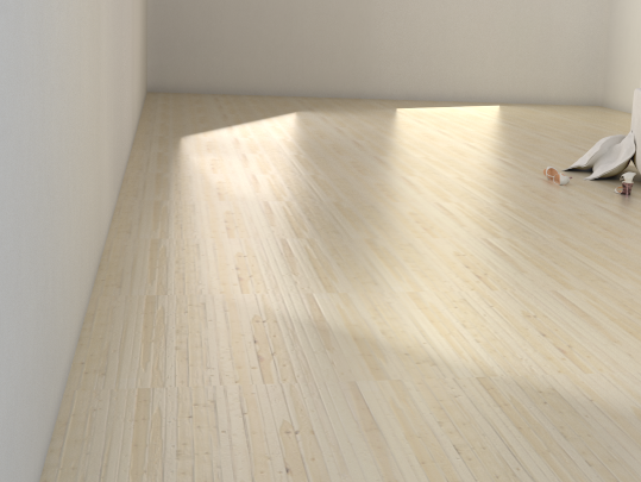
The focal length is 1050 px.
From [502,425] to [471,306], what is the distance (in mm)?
1065

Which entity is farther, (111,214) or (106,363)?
(111,214)

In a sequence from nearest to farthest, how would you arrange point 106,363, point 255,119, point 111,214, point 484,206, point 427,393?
1. point 427,393
2. point 106,363
3. point 111,214
4. point 484,206
5. point 255,119

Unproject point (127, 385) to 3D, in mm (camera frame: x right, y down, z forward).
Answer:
(-490, 368, 2785)

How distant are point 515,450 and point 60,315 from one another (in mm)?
1125

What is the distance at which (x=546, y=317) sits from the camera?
3.48m

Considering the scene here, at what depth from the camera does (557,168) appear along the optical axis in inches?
277

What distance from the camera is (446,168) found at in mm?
6844

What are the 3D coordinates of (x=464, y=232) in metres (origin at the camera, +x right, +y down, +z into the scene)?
(0.66, -0.04, 4.81)

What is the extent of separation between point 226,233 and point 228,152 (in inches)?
104

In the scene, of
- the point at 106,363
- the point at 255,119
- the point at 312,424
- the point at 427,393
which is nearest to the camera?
the point at 312,424

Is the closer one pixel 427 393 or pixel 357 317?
pixel 427 393

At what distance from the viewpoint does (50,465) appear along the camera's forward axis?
90.7 inches

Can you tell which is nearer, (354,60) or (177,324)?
(177,324)

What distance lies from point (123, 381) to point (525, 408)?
104 cm

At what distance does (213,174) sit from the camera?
6262 mm

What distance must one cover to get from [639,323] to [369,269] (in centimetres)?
109

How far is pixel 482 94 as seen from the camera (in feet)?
40.7

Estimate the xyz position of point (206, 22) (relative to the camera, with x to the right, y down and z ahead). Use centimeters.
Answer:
(-126, -243, 1180)

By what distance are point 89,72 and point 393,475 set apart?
1815 mm

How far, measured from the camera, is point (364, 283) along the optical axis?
385 centimetres

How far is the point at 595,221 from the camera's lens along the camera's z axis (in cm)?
517

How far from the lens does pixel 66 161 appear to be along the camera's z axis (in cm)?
271
